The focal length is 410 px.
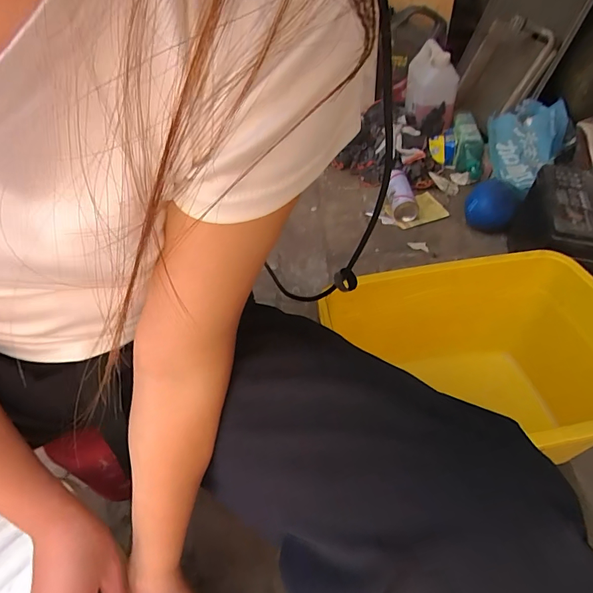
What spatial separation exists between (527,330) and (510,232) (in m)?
0.48

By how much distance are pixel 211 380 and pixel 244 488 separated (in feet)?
0.31

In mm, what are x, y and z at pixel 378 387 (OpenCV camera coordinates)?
(59, 66, 299)

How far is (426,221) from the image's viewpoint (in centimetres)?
114.4

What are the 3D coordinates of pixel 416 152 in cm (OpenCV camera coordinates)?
(36.7, -44.0, 126.1)

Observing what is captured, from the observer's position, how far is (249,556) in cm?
60.8

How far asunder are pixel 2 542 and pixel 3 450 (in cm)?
20.2

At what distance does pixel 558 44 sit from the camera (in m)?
1.17

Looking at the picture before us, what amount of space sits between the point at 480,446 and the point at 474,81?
56.33 inches

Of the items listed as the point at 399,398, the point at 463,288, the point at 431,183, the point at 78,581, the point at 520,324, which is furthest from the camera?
the point at 431,183

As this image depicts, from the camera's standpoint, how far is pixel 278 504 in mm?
315

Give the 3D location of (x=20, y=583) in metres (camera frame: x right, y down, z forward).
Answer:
(-0.289, 0.300, 0.431)

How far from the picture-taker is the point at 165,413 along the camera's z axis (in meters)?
0.34

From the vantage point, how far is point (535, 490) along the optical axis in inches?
8.88

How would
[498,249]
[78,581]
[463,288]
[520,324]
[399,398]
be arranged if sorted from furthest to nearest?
[498,249], [463,288], [520,324], [78,581], [399,398]

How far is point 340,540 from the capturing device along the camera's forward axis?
0.27 metres

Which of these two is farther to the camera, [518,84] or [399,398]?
[518,84]

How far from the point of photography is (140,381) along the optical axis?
353mm

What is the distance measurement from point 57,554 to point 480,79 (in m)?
1.55

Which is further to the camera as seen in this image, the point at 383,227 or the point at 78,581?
the point at 383,227

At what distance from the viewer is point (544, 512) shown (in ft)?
0.72

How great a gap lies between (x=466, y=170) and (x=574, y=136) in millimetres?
276
